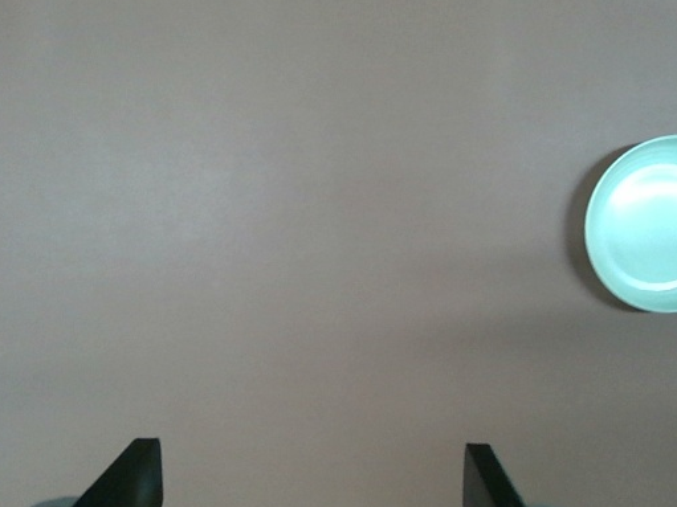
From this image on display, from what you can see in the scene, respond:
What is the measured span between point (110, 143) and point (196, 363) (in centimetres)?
27.3

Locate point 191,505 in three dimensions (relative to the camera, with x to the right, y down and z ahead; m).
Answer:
(-0.181, 0.310, 0.619)

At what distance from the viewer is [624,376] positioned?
0.60 metres

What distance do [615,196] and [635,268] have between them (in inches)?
3.43

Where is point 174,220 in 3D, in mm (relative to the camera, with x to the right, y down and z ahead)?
(-190, -38, 600)

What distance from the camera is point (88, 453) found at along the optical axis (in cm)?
61.7

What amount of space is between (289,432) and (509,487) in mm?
527

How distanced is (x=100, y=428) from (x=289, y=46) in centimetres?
50.3

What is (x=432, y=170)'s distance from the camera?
59.3 cm

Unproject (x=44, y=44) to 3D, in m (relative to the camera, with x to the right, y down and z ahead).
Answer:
(-0.332, -0.236, 0.589)

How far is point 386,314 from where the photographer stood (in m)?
0.60

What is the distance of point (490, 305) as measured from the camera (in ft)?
1.97

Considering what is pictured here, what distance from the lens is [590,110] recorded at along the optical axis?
1.925 feet

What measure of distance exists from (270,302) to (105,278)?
19.7 cm

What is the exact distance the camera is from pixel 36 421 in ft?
2.02

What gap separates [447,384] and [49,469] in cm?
49.6

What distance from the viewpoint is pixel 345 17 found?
584mm

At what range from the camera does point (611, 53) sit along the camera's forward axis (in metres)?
0.58
